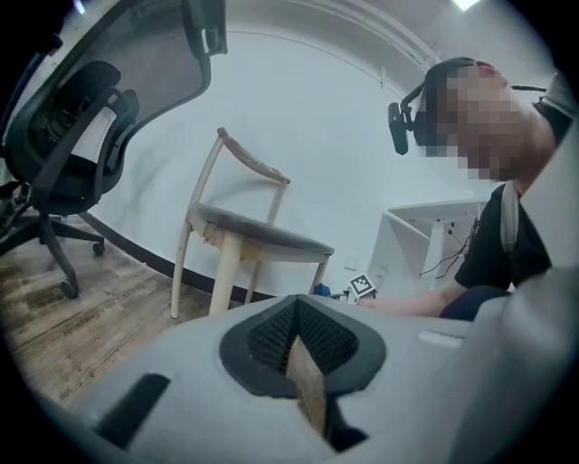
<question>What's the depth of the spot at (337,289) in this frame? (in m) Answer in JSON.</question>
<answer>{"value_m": 0.74}</answer>
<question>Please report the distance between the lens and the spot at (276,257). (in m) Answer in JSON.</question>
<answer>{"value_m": 0.23}</answer>
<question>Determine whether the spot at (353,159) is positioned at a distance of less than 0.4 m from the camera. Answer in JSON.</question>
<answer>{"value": false}</answer>
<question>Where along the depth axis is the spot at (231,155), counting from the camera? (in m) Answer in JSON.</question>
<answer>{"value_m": 0.61}</answer>
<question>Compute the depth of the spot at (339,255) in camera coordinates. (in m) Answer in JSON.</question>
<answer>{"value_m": 0.74}</answer>
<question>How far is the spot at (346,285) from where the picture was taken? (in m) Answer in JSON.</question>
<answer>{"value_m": 0.75}</answer>
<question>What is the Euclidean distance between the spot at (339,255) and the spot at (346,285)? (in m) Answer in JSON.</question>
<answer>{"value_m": 0.20}</answer>
